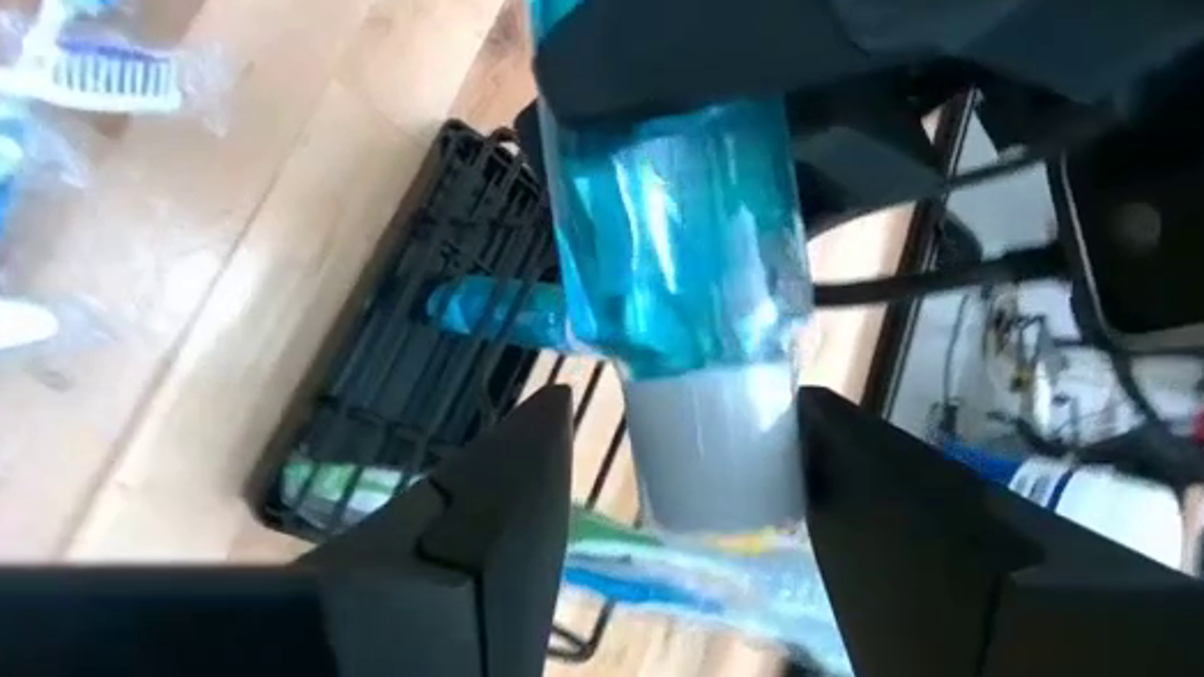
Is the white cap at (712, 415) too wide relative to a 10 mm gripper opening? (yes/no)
Yes
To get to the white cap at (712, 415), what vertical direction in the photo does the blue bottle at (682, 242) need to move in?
down
